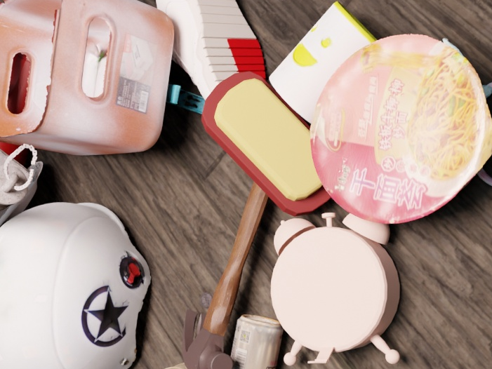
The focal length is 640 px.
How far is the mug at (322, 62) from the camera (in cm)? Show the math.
Opposite edges: (358, 21), (286, 102)
Real size: about 11.7 cm
Apparent size = sqrt((358 - 286)^2 + (102 - 21)^2) = 108 px
Depth = focal length * real size / apparent size = 640 * 11.7 / 108 = 69.3 cm
